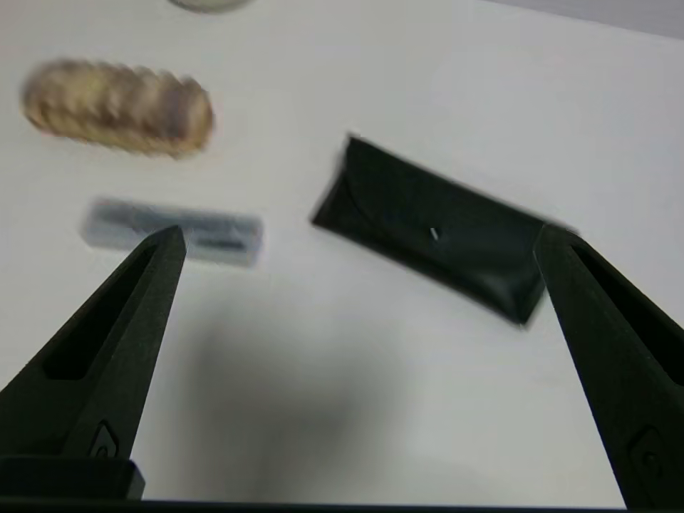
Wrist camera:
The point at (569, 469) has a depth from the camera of 0.256 metres.
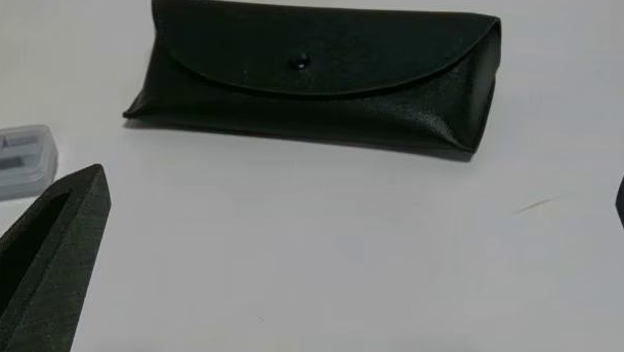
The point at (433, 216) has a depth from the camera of 0.258 metres.
